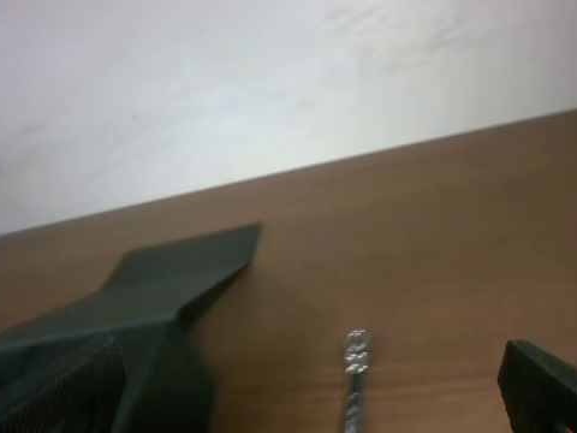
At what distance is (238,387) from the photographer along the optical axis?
30.8cm

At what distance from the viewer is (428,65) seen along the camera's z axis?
556 millimetres

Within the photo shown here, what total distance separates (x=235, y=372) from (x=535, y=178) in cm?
38.2

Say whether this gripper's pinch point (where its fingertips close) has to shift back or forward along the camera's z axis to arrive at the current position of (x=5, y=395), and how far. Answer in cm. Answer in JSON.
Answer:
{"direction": "back", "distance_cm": 2.7}

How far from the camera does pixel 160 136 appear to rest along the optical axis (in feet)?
2.158

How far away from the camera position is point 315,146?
0.641 meters

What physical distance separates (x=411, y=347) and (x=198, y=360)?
0.162m

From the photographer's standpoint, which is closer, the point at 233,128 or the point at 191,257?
the point at 191,257

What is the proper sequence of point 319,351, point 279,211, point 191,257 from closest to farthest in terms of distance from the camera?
point 319,351 → point 191,257 → point 279,211

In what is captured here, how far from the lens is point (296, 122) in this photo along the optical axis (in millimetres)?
623

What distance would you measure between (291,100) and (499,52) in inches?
12.15

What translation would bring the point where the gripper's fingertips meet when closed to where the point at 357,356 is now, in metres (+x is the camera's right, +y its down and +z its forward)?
(0.048, 0.073, 0.203)

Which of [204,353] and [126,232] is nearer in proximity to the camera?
[204,353]

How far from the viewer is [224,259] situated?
1.560 feet

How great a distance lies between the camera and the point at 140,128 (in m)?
0.654

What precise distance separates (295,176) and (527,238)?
359 millimetres

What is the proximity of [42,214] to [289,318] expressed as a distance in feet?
2.054

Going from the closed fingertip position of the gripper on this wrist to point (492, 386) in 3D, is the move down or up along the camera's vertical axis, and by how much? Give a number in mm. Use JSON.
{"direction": "down", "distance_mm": 76}

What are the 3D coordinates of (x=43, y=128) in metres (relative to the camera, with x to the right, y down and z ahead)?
(-0.407, -0.148, 0.671)

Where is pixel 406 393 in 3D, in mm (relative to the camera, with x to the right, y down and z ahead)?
(81, 121, 260)

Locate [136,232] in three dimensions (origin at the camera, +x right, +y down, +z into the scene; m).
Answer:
(-0.235, 0.025, 0.619)

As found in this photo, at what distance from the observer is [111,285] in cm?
50.3

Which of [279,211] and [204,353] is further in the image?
[279,211]

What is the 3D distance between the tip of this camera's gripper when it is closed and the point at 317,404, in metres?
0.205

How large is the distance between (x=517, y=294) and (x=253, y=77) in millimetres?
464

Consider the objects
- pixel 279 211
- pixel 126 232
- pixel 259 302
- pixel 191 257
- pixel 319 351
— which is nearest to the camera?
pixel 319 351

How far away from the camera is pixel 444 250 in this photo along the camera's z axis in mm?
370
